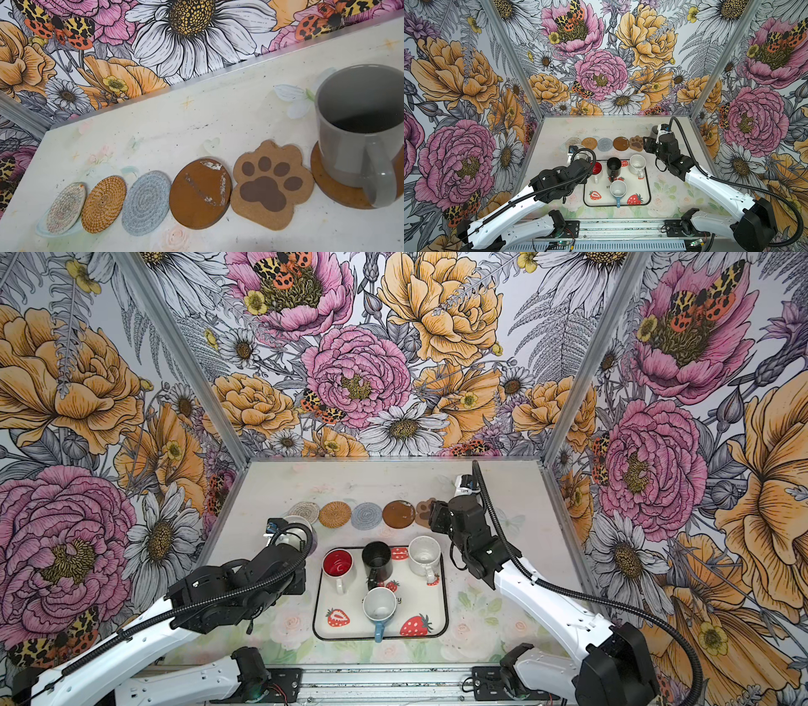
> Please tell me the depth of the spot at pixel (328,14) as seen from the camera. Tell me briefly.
I'd estimate 44.6 cm.
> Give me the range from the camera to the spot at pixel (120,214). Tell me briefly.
Maybe 42.3 cm.
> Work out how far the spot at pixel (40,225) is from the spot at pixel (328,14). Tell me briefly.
It comes to 73.8 cm.
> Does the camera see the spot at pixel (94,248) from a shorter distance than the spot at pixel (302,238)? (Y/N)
N.
